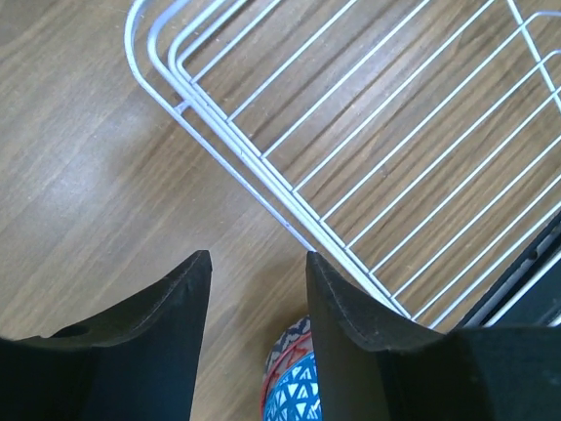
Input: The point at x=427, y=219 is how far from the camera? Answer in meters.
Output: 0.308
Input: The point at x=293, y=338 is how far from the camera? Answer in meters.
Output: 0.245
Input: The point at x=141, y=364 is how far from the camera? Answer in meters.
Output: 0.068
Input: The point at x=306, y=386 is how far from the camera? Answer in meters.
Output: 0.218
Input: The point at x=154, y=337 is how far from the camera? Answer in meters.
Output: 0.075
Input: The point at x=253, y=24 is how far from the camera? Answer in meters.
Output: 0.236
